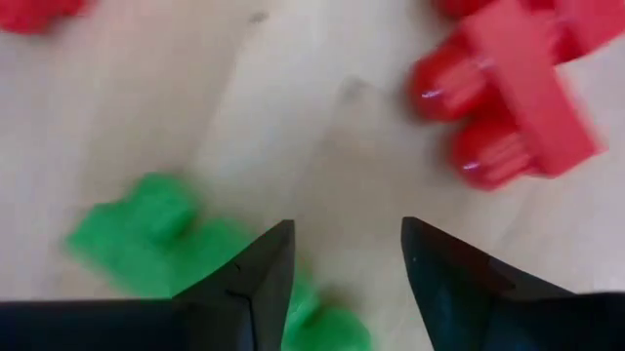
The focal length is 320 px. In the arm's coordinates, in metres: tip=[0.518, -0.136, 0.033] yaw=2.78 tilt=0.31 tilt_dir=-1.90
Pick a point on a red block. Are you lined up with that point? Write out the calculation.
Red block: pixel (508, 97)
Spot straight below the gripper: (338, 215)
Error right in the picture ≈ 0.054 m
Error up in the picture ≈ 0.046 m
Picture right, in the arm's axes = (cos(yaw), sin(yaw)) = (cos(2.78), sin(2.78)) = (-0.935, 0.354)
Picture up, in the arm's axes = (-sin(yaw), cos(yaw)) = (-0.354, -0.935)
Move = error right * picture right + error up * picture up = 0.054 * (-0.935, 0.354) + 0.046 * (-0.354, -0.935) = (-0.067, -0.024) m
Goal = tip + move = (0.518, -0.136) + (-0.067, -0.024) = (0.451, -0.160) m
Length of the move = sqrt((-0.067)^2 + (-0.024)^2) = 0.071 m
Lined up (within 0.02 m)? 0.071 >= 0.02, so no
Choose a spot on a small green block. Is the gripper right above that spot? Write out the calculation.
Small green block: pixel (146, 234)
Spot straight below the gripper: (338, 215)
Error right in the picture ≈ -0.073 m
Error up in the picture ≈ -0.003 m
Picture right, in the arm's axes = (cos(yaw), sin(yaw)) = (cos(2.78), sin(2.78)) = (-0.935, 0.354)
Picture up, in the arm's axes = (-sin(yaw), cos(yaw)) = (-0.354, -0.935)
Move = error right * picture right + error up * picture up = -0.073 * (-0.935, 0.354) + (-0.003) * (-0.354, -0.935) = (0.069, -0.023) m
Goal = tip + move = (0.518, -0.136) + (0.069, -0.023) = (0.587, -0.159) m
Length of the move = sqrt(0.069^2 + (-0.023)^2) = 0.073 m
Lined up (within 0.02 m)? 0.073 >= 0.02, so no
